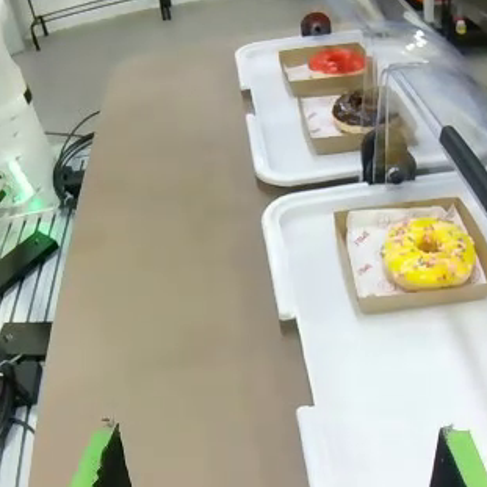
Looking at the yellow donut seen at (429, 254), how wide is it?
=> 9.1 centimetres
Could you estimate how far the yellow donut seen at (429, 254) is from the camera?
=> 52.4 centimetres
